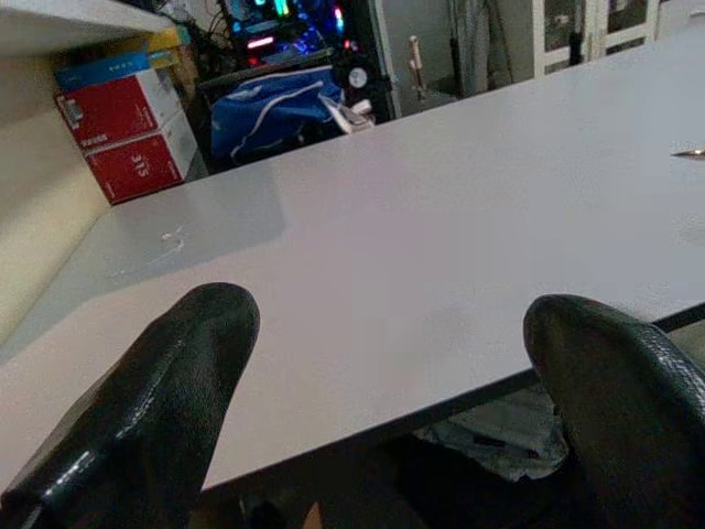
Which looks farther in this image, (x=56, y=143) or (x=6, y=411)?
(x=56, y=143)

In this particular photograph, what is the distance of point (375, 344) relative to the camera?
318 mm

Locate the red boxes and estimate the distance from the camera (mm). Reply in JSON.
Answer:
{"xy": [127, 132], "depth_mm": 819}

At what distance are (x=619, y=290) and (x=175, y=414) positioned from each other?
323mm

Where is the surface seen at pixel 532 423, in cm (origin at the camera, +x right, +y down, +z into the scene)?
(29.3, 26.7, 75.1)

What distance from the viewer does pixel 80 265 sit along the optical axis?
1.960 feet

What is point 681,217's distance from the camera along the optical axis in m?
0.369

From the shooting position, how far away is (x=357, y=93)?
3.685 ft

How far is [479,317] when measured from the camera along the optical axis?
1.046 ft

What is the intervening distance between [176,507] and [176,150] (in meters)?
0.927

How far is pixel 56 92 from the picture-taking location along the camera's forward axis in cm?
79.6

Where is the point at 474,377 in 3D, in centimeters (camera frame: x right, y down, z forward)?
(7.1, 6.8, 27.3)

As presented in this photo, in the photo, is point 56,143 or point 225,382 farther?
point 56,143

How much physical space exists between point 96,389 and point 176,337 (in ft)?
0.043

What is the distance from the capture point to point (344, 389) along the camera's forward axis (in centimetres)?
28.7

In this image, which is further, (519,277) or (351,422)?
(519,277)

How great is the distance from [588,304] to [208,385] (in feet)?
0.237

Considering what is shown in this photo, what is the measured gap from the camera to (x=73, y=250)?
68.9cm
